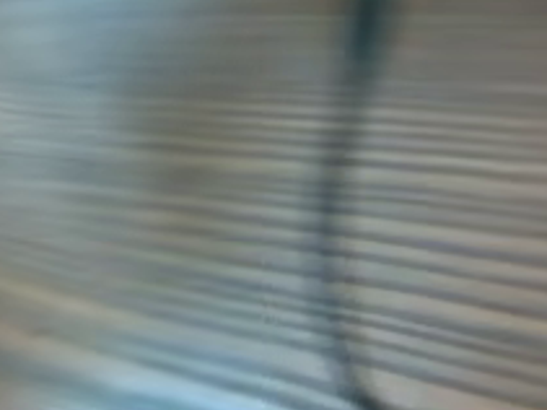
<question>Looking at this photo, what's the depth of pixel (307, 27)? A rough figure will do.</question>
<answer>13 in</answer>
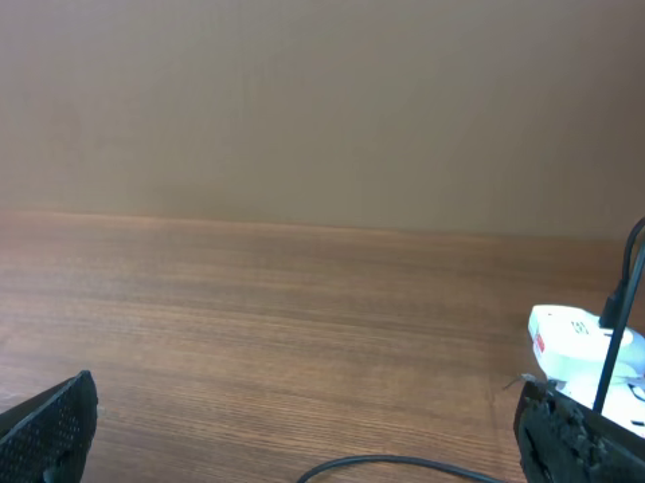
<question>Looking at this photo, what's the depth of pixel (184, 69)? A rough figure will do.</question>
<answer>23 in</answer>
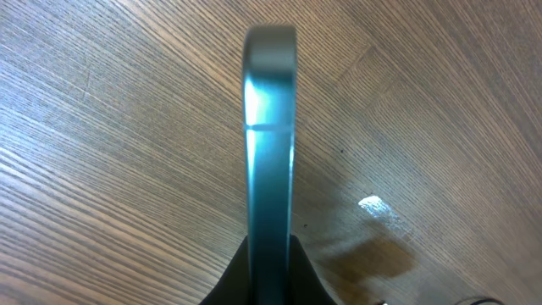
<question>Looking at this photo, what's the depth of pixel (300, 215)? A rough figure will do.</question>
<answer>10 in</answer>
